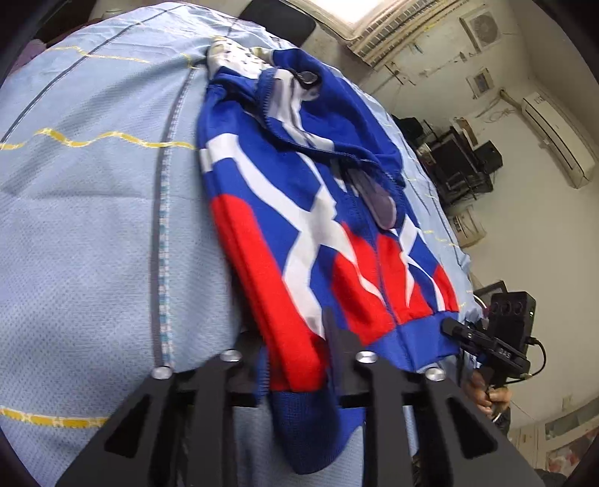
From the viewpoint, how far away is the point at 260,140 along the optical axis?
0.575 feet

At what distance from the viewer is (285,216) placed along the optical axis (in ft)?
0.480

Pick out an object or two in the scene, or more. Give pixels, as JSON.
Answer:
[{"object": "wall air conditioner", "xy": [558, 135]}, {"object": "light blue bed sheet", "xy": [94, 224]}]

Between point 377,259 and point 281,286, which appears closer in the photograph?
point 281,286

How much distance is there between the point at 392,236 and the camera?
0.772 feet

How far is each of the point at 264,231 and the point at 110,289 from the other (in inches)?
3.44

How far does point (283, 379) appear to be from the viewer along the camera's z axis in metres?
0.089

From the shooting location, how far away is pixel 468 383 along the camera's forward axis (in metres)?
0.224

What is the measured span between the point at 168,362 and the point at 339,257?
114mm

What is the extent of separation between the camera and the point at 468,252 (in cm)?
133.1

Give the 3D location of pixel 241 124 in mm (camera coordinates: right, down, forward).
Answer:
(-50, -111, 171)

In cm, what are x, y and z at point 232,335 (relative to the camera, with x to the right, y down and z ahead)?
(-3.1, 3.7, 9.9)

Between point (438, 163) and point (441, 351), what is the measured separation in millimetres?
1793

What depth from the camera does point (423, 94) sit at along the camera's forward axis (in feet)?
4.132

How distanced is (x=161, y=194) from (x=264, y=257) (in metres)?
0.070

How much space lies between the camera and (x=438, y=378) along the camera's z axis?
6.0cm

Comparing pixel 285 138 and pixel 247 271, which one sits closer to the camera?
pixel 247 271

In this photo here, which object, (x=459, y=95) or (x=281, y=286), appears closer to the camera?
(x=281, y=286)
